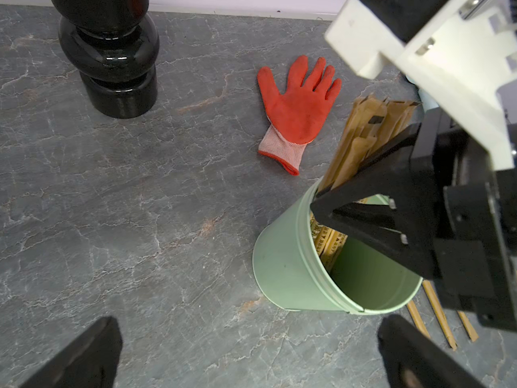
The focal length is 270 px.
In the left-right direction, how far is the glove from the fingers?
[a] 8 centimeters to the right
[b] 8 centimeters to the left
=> [a] 8 centimeters to the right
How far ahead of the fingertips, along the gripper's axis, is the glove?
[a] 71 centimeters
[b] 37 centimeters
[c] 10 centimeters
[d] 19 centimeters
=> [b] 37 centimeters
